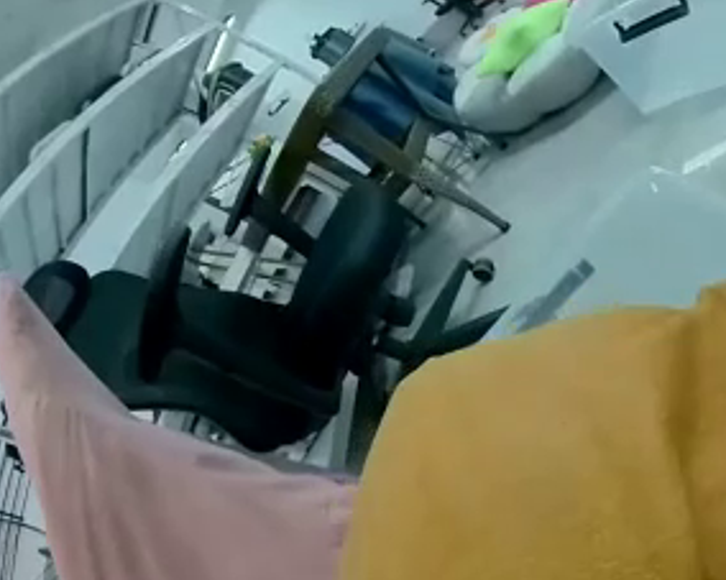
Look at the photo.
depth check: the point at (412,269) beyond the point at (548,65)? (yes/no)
Yes.

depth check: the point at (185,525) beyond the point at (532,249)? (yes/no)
No.

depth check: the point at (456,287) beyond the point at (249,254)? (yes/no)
No.

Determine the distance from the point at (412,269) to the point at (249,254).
About 67 cm.

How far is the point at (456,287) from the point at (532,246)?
About 24 cm.

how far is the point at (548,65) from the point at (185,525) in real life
About 136 cm.

